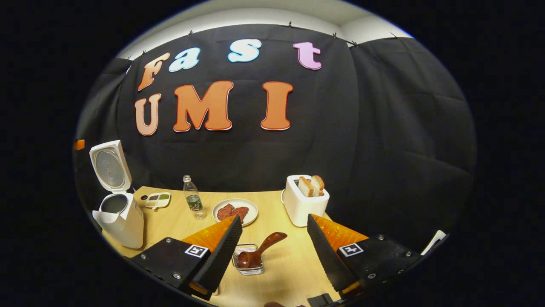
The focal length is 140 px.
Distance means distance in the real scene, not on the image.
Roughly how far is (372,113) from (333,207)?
2.793 feet

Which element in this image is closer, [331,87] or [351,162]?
[331,87]

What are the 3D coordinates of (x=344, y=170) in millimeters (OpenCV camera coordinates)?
(529, 122, 923)

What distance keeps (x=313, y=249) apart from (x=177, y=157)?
0.902m

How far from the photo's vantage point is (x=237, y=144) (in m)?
0.756

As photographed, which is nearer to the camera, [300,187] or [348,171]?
[300,187]

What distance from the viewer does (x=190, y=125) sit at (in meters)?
0.664

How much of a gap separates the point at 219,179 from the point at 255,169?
24.7cm

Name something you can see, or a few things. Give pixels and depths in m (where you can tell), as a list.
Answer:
- white toaster [300,204]: 0.436 m
- white rice cooker [121,218]
- clear plastic bottle [193,201]
- small wire chopstick holder [250,272]
- pale wooden table [294,264]

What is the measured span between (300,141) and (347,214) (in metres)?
0.713

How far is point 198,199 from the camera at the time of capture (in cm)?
47.6

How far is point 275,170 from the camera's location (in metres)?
0.846

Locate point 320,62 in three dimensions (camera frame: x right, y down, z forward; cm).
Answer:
(31.5, -72.3, 67.8)

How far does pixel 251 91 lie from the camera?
673mm

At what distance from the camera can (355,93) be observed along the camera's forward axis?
77.2 centimetres

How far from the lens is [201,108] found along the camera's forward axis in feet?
2.108

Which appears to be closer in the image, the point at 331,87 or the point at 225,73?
the point at 225,73

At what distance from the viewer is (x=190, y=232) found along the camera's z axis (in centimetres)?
38.0
